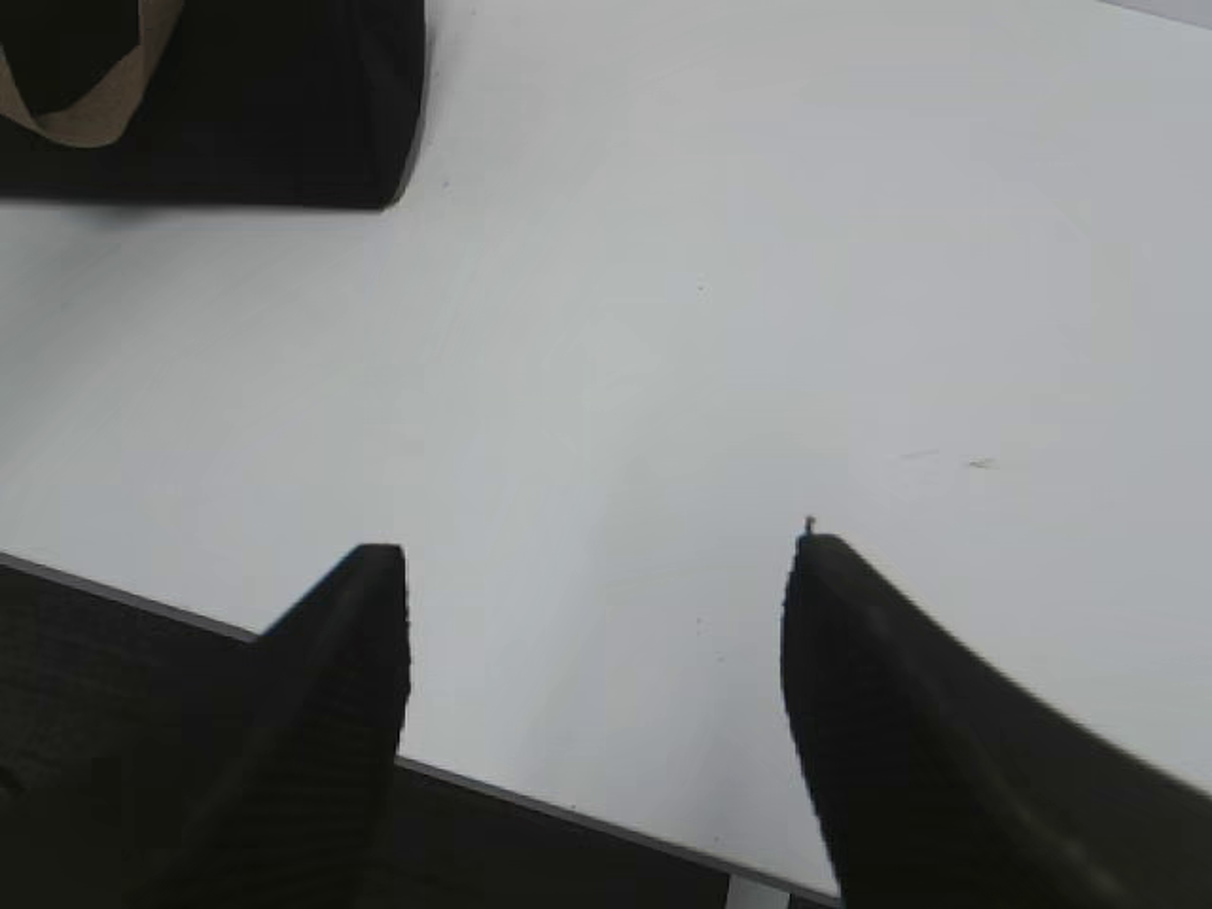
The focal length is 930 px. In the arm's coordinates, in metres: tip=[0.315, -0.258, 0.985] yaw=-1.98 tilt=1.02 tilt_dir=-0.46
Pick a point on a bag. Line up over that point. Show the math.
Bag: pixel (230, 103)
Going straight down, the gripper lands at: (540, 878)
Error right in the image ≈ -0.142 m
Error up in the image ≈ 0.294 m
Image right, in the arm's axes = (cos(yaw), sin(yaw)) = (cos(-1.98), sin(-1.98)) = (-0.398, -0.917)
Image up, in the arm's axes = (-sin(yaw), cos(yaw)) = (0.917, -0.398)
Move = error right * image right + error up * image up = -0.142 * (-0.398, -0.917) + 0.294 * (0.917, -0.398) = (0.326, 0.013) m
Target = tip + move = (0.315, -0.258) + (0.326, 0.013) = (0.641, -0.245) m
Length of the move = sqrt(0.326^2 + 0.013^2) = 0.326 m
Lined up before moving (within 0.02 m)? 0.326 >= 0.02, so no
